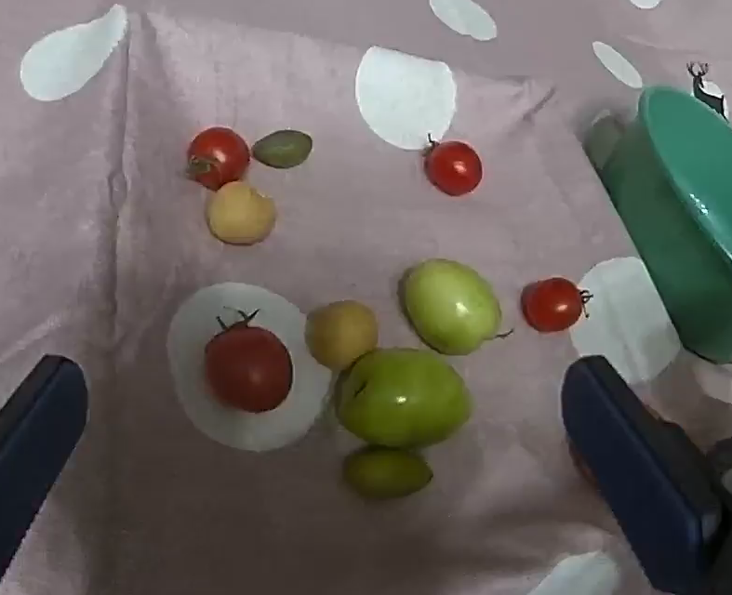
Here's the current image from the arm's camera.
The large red tomato at (248, 368) — depth?
(a) 0.304m
(b) 0.193m
(b) 0.193m
At what distance from the camera does the spot at (188, 524) appear?
(a) 0.100m
(b) 0.171m
(b) 0.171m
Give me the depth of the spot at (701, 408).
(a) 0.446m
(b) 0.257m
(b) 0.257m
Let me check the distance from the large red tomato at (248, 368) to the spot at (79, 36).
(a) 0.081m
(b) 0.131m
(c) 0.211m
(c) 0.211m
